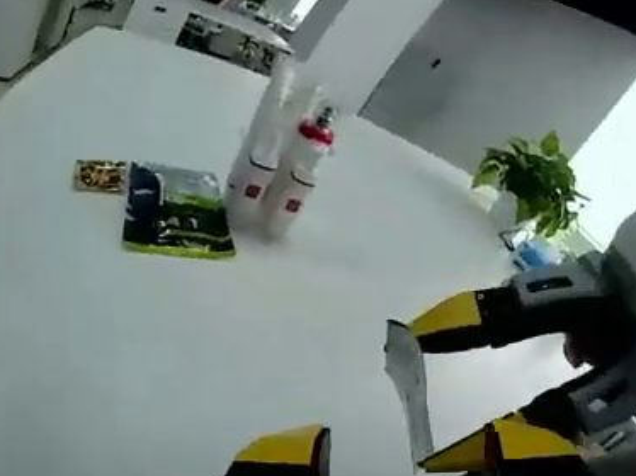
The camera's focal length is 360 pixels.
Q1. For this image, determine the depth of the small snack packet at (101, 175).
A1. 32.6 cm.

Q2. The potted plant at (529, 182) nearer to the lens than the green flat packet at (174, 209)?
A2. No.

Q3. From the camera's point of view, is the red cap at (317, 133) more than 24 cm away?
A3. Yes.

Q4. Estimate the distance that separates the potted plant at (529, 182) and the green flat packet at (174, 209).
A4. 102.0 cm.

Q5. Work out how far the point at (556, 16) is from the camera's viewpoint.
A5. 208.6 cm.

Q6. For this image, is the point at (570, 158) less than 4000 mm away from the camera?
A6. Yes.

